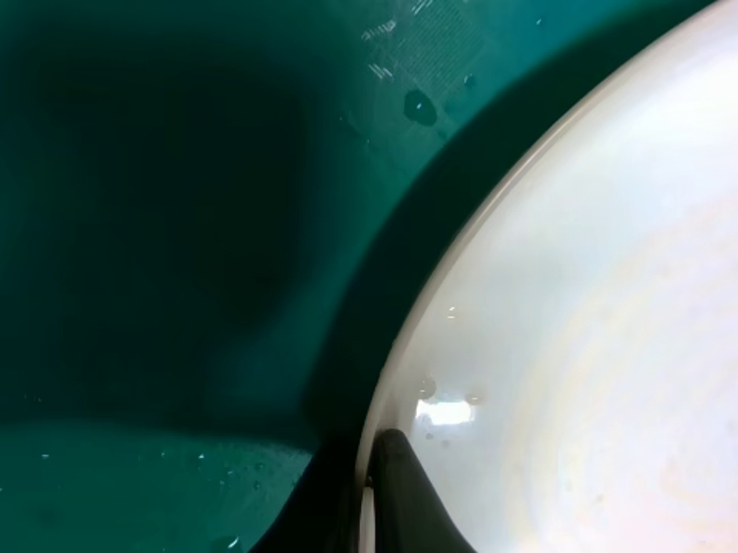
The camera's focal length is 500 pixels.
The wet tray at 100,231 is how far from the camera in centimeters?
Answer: 8.0 cm
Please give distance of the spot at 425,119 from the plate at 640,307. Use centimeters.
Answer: 5.6 cm
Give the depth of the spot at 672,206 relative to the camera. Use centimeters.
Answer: 9.2 cm
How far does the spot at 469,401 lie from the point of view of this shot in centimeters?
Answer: 9.7 cm
